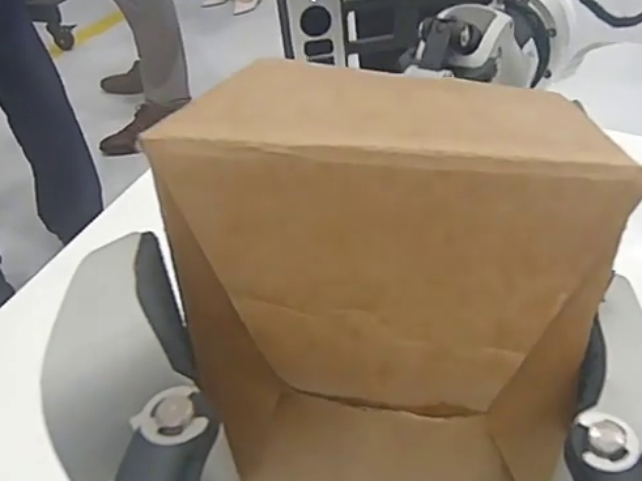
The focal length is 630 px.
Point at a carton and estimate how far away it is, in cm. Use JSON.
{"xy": [381, 217], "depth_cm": 9.2}
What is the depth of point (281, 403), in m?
0.12
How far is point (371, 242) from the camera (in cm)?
9.5
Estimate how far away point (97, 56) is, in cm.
233.1
